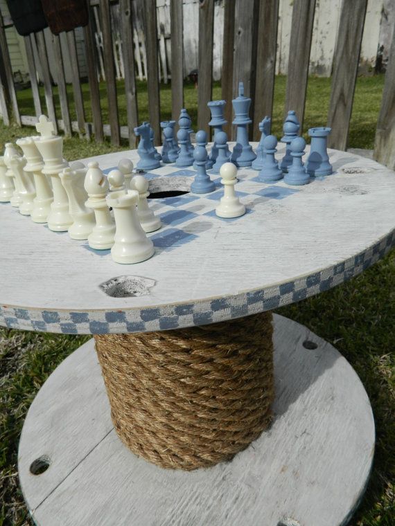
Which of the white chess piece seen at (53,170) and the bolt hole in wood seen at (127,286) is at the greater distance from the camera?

white chess piece

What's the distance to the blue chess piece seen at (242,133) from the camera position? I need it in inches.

27.7

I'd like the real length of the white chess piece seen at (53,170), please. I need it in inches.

4.2

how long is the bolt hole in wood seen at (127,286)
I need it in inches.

1.6

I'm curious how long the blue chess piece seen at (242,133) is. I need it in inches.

3.6

